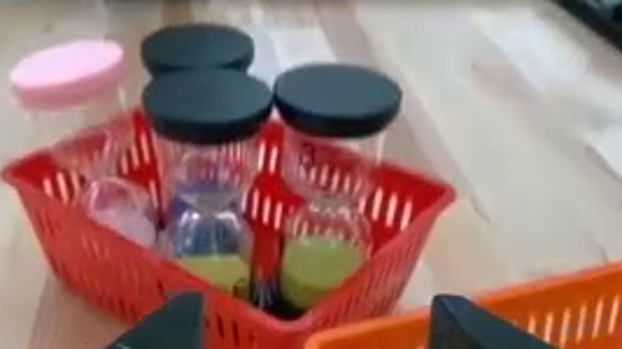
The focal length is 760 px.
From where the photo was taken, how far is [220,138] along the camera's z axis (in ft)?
0.824

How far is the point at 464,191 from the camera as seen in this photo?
0.419 metres

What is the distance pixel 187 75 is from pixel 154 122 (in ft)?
0.101

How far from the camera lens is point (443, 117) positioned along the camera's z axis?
0.497 m

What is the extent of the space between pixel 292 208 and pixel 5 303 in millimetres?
134

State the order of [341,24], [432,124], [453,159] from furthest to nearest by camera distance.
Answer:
1. [341,24]
2. [432,124]
3. [453,159]

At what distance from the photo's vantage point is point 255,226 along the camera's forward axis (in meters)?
0.357

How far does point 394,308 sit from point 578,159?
192 millimetres

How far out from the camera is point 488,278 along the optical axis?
0.353 metres

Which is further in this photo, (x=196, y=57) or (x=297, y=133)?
(x=196, y=57)

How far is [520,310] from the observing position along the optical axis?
0.830 feet

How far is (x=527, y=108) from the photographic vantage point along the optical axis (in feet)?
1.699

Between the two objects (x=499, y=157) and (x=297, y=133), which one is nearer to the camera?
(x=297, y=133)

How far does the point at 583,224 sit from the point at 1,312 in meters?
0.285

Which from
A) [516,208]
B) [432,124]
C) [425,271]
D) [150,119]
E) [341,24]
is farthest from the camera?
[341,24]

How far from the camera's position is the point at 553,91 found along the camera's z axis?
543mm

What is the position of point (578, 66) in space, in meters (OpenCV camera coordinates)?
(0.200, -0.081, 0.590)

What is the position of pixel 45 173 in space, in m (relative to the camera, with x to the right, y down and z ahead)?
(-0.113, -0.001, 0.314)

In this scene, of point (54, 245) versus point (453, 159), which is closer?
point (54, 245)

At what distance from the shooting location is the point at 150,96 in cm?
26.2

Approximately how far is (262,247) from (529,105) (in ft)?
0.846

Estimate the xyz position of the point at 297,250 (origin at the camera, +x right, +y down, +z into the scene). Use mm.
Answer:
(-6, 30, 302)

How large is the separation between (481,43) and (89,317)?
1.375 feet
